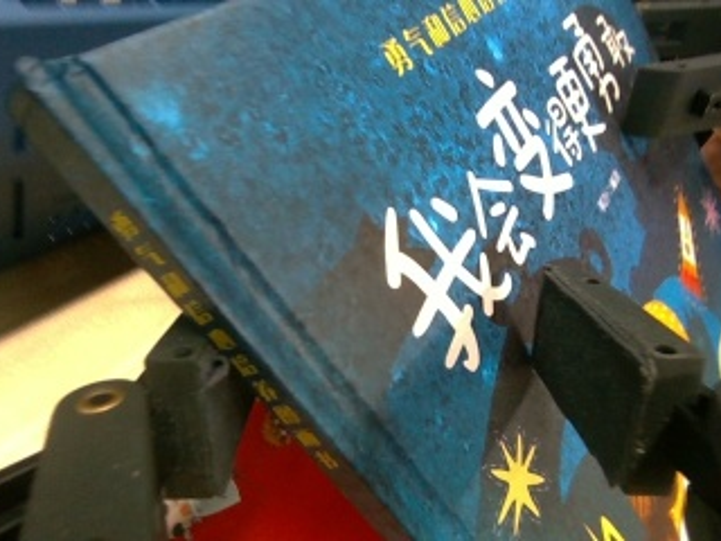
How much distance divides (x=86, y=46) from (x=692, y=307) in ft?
0.69

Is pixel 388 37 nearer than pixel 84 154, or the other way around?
pixel 84 154

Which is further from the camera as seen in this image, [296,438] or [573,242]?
[573,242]

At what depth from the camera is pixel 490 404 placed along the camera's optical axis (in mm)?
87

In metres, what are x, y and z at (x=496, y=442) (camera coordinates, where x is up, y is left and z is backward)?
(-0.030, -0.024, -0.086)

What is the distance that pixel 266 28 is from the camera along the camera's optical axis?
0.248 feet

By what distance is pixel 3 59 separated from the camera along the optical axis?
4.26 inches

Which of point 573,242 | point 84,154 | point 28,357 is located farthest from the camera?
point 28,357

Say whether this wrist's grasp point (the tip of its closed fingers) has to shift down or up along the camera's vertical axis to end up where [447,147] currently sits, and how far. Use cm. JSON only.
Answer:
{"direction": "up", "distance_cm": 3.1}

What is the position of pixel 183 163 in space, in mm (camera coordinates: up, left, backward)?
(14, 23, -63)

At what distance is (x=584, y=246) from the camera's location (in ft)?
0.42

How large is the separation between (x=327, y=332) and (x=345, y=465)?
19mm

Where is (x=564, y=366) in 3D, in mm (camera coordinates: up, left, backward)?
(-17, -36, -86)

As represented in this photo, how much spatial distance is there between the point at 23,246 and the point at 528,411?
0.533 ft

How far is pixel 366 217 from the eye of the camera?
0.08 m

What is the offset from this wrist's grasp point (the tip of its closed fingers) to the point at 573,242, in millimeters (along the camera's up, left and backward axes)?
(15, -46, -10)

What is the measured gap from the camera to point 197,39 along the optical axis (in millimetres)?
68

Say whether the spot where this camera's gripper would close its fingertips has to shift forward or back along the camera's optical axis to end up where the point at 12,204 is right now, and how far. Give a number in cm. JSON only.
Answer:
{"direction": "forward", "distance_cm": 2.9}

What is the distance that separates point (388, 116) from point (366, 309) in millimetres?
36

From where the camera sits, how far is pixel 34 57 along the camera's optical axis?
11.3cm

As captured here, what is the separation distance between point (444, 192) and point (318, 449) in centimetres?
5.0

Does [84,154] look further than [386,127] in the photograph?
No

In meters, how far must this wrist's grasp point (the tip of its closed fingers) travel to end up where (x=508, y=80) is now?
0.06

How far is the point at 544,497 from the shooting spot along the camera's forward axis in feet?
0.29

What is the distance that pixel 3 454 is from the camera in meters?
0.13

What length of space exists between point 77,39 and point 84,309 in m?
0.09

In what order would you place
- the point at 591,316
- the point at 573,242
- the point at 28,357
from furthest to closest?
the point at 28,357, the point at 573,242, the point at 591,316
